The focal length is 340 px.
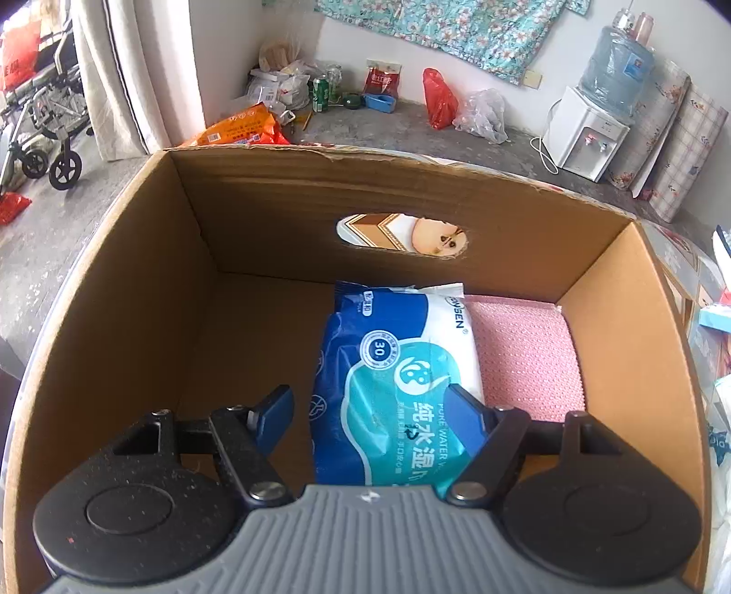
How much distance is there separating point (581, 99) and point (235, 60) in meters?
1.508

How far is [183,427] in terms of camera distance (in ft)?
0.277

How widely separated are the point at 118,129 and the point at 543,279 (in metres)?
1.755

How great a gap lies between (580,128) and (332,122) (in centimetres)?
111.0

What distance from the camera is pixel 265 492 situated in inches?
2.38

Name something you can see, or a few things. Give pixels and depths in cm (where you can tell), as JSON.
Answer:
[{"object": "pink cloth", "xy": [526, 357]}, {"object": "cardboard box", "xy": [137, 283], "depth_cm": 14.2}]

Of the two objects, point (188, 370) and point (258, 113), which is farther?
point (258, 113)

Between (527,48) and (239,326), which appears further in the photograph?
(527,48)

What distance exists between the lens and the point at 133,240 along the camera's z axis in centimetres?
13.4

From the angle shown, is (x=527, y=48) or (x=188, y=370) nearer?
(x=188, y=370)

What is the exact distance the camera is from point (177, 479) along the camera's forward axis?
2.31 inches

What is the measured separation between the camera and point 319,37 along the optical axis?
124.7cm

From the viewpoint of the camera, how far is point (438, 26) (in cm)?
111.7

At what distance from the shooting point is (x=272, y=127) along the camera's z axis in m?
1.195

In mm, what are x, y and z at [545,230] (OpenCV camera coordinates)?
(110, -52, 189)

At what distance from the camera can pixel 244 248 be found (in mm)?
218

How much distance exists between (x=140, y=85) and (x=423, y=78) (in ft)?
4.034

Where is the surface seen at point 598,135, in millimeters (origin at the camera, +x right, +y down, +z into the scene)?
(1002, -772, 1088)
